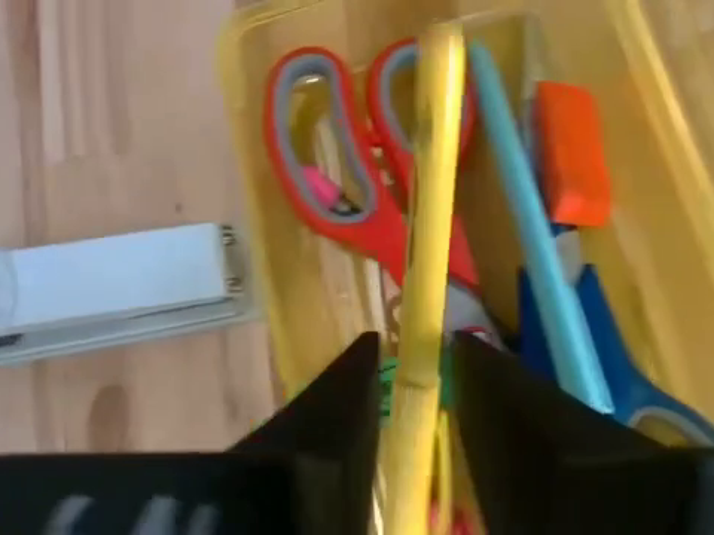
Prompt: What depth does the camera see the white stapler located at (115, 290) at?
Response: 14.0 centimetres

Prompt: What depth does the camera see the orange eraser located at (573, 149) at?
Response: 15.0 centimetres

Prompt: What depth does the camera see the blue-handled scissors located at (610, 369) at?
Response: 13.7 centimetres

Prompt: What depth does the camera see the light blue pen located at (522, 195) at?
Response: 13.9 centimetres

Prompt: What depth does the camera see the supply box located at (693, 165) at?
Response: 16.0 centimetres

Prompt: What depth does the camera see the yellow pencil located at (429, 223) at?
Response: 9.9 centimetres

